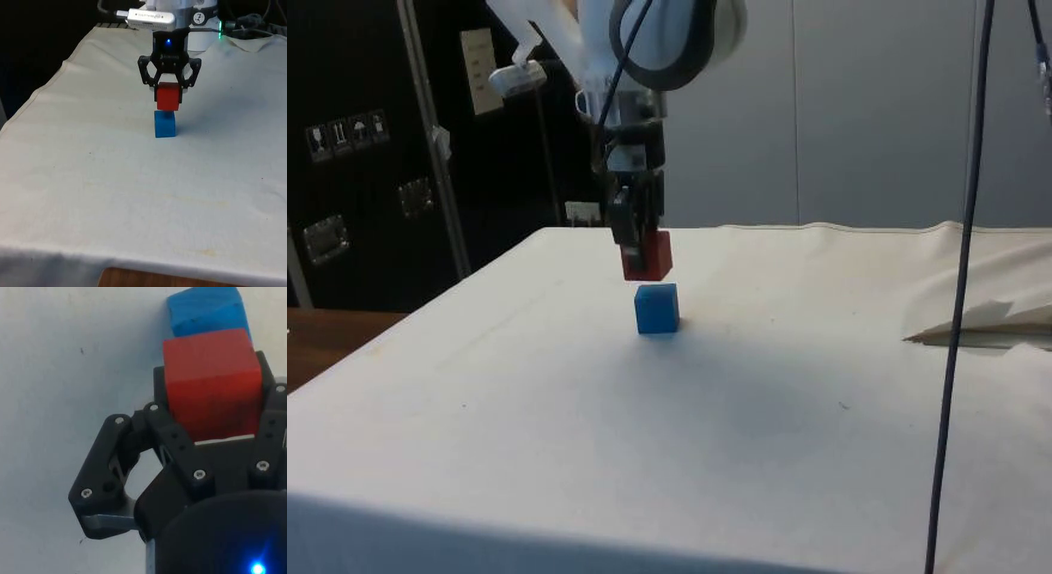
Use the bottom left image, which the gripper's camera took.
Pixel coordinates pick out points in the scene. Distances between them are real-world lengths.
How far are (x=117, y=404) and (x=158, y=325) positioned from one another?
8.2 centimetres

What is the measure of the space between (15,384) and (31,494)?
0.136 meters

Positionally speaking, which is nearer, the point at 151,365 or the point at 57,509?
the point at 151,365

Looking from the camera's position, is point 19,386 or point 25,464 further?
point 25,464

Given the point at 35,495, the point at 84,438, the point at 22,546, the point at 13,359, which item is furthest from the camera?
the point at 22,546

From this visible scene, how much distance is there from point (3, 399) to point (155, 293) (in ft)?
0.528

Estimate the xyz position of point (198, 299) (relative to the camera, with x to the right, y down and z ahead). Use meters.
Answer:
(0.038, -0.090, 0.293)

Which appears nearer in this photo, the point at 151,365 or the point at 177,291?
the point at 177,291

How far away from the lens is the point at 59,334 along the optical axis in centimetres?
33.9

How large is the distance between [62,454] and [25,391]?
7.6 cm

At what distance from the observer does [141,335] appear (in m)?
0.339

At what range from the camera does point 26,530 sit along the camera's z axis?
1.594ft

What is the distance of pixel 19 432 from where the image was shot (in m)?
0.398

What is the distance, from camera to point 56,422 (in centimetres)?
39.1

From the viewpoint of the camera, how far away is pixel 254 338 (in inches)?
13.44

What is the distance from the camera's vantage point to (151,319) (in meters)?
0.330

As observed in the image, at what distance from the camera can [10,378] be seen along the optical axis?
362 mm

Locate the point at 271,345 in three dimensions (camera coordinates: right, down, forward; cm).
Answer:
(10.5, -7.0, 34.5)

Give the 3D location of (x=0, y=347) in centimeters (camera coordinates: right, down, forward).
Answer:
(-11.3, -6.6, 34.5)

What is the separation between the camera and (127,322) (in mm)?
332

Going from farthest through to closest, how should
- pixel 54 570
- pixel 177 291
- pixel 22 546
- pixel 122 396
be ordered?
pixel 54 570 > pixel 22 546 > pixel 122 396 > pixel 177 291

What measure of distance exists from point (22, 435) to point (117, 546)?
189 mm
